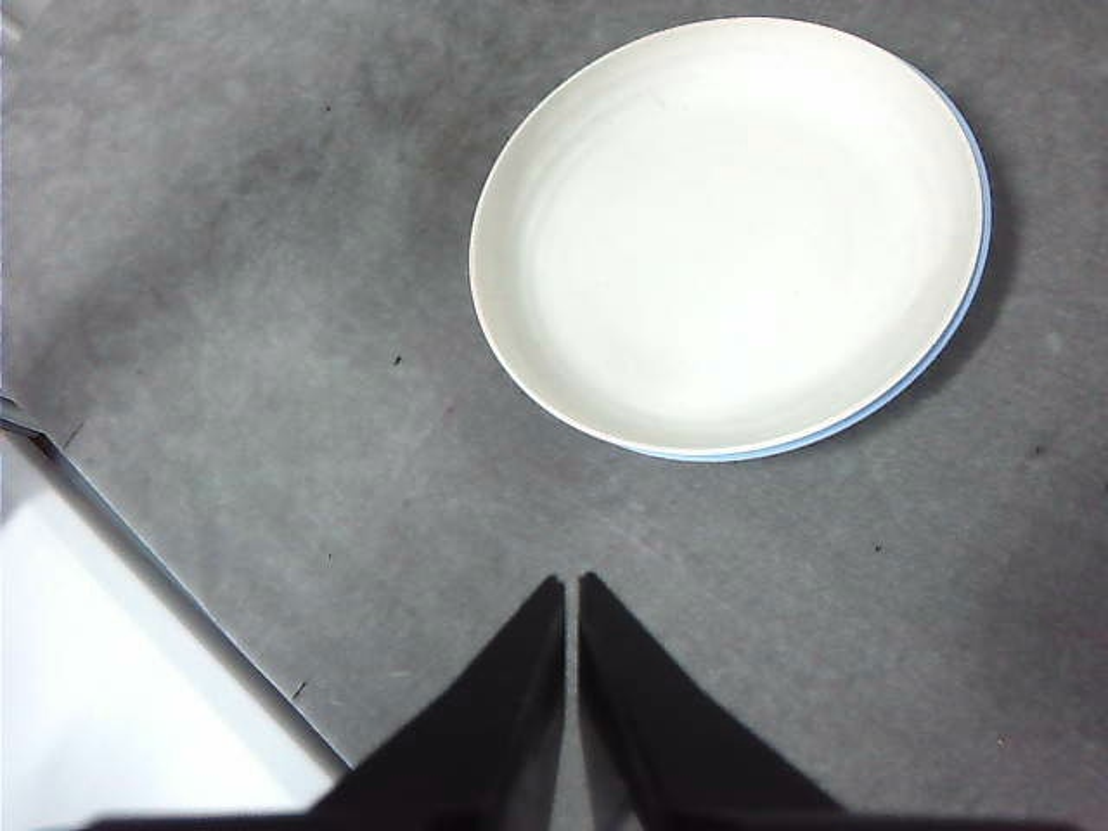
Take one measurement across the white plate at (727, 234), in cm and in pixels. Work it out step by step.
True size ~ 21.0 cm
Edges: (471, 239), (989, 239)
Size in the image = 989 - 471 = 518 px
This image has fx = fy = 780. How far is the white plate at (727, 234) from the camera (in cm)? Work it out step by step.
Depth = focal length * true size / size in the image = 780 * 21.0 / 518 = 31.6 cm
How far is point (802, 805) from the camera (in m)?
0.066
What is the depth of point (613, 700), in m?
0.084
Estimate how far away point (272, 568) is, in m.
0.371
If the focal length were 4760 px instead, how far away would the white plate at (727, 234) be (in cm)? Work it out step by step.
Depth = focal length * true size / size in the image = 4760 * 21.0 / 518 = 193.0 cm
